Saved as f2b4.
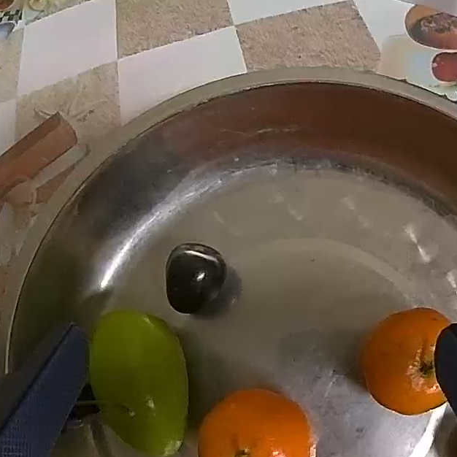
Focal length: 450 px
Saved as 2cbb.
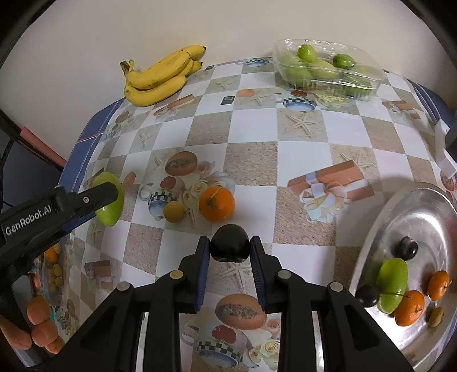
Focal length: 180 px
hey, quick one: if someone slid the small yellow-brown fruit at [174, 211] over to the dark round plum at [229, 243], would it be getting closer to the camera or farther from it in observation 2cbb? closer
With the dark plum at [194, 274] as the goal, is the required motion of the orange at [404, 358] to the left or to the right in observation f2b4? left
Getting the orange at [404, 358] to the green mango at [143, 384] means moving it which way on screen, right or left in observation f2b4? left
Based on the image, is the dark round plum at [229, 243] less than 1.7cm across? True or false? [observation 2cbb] False.
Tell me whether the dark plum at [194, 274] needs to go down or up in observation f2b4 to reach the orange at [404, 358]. down
